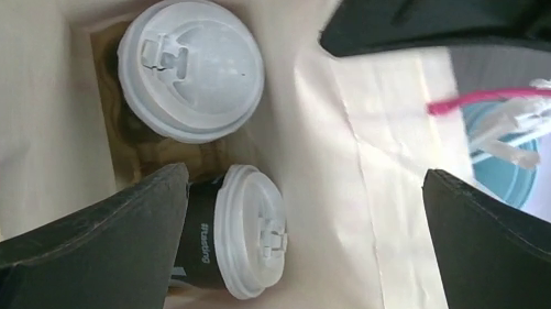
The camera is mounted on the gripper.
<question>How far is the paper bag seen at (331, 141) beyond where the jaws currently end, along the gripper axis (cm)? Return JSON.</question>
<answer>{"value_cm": 5.6}</answer>
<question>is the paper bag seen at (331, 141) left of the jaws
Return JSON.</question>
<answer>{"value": false}</answer>
